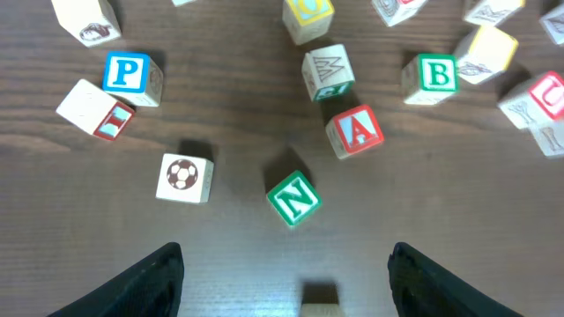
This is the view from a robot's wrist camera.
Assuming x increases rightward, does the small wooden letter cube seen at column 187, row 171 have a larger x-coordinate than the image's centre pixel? no
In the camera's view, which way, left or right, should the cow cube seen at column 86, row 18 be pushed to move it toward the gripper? right
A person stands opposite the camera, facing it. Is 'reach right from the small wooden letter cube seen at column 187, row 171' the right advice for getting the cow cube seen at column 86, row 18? yes
